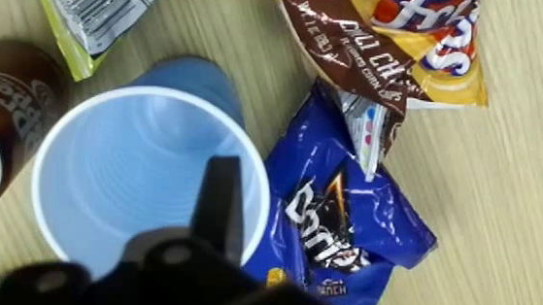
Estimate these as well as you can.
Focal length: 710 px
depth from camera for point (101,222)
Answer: ~31.3 cm
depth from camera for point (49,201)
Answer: ~28.8 cm
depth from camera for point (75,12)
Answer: ~32.0 cm
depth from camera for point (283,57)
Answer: ~38.7 cm
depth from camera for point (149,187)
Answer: ~35.1 cm
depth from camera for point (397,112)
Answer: ~33.0 cm
